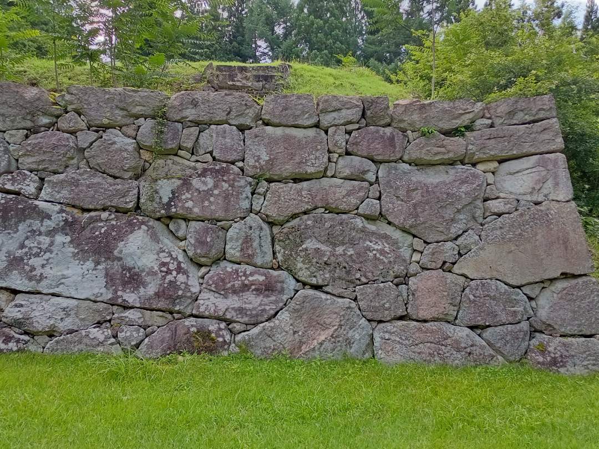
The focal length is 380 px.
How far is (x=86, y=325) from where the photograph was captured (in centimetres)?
357

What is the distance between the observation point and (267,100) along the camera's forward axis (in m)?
3.87

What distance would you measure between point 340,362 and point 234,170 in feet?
6.82

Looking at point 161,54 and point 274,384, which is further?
point 161,54

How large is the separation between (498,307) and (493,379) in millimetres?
678

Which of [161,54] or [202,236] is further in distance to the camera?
[161,54]

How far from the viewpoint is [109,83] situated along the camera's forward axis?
5027mm

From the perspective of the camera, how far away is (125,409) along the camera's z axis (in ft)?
8.73

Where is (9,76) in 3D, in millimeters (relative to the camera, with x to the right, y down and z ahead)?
(-3356, -1718, 4453)

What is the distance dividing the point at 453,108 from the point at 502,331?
218cm

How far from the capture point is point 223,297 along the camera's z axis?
144 inches

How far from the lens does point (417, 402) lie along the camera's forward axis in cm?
288

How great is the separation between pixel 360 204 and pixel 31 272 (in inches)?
124

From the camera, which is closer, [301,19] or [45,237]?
[45,237]

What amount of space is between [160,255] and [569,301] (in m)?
3.83

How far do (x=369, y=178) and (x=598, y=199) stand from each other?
3.86 meters

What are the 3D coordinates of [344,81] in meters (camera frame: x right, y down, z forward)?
(1.12, -3.60, 9.66)

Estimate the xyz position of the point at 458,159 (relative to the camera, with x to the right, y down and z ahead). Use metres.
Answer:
(1.58, -0.65, 3.81)

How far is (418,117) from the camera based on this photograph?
3.81 m

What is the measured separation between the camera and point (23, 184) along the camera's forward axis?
3.61m

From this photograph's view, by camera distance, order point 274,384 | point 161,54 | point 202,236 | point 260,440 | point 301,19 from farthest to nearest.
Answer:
point 301,19 > point 161,54 > point 202,236 > point 274,384 > point 260,440

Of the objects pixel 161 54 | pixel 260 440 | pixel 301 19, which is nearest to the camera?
pixel 260 440

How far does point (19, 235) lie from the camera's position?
11.6 feet
